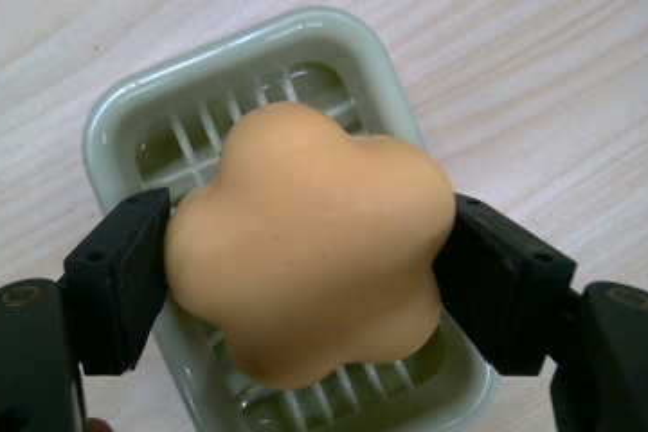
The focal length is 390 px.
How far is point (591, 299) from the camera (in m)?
0.064
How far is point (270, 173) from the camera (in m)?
0.075
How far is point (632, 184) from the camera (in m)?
0.138
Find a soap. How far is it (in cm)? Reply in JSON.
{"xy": [305, 238], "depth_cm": 7.5}
